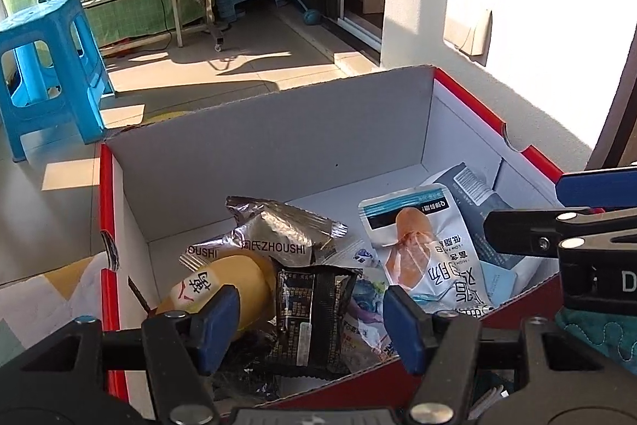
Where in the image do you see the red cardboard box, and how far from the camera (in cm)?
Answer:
(273, 148), 33 centimetres
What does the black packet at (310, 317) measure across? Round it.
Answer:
around 4 centimetres
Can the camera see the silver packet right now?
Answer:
yes
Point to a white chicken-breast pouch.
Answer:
(420, 252)
